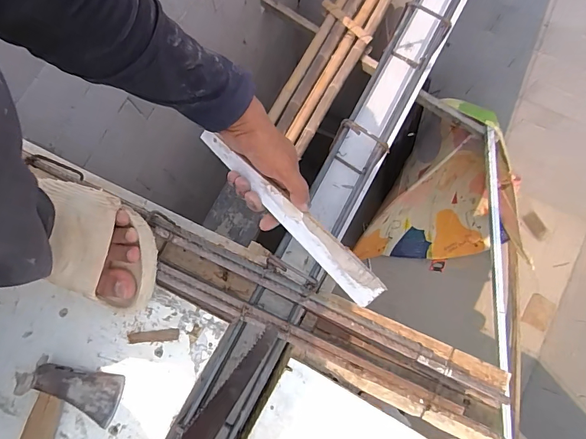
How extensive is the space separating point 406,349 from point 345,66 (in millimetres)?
1953

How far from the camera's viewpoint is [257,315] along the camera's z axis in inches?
18.84

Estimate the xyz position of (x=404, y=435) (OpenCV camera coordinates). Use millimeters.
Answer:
(131, 254, 472)

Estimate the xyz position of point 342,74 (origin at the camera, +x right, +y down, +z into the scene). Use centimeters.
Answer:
(27.1, -78.6, 217.7)

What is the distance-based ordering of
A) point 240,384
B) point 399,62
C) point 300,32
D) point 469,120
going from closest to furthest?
1. point 240,384
2. point 399,62
3. point 469,120
4. point 300,32

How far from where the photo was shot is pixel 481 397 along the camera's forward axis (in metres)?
0.567

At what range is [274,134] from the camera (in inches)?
17.67

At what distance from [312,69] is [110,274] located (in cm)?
193.7

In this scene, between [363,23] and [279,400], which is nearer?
[279,400]

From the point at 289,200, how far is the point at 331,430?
27.8 cm

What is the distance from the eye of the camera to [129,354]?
49.0 cm

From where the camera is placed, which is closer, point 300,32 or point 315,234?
point 315,234

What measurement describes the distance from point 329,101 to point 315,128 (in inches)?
6.13

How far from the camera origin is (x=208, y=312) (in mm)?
499

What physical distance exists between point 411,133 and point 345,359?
6.957 ft

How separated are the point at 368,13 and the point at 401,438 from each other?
2.154 m

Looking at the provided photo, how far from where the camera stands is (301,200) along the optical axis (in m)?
0.473

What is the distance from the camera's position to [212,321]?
19.46 inches

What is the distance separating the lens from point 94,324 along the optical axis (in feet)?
1.630

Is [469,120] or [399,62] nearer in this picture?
[399,62]

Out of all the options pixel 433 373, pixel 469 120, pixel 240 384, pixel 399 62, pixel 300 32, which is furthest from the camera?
pixel 300 32

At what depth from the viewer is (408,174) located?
2740mm

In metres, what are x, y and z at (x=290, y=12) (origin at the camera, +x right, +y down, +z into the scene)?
(-0.015, -1.188, 2.297)
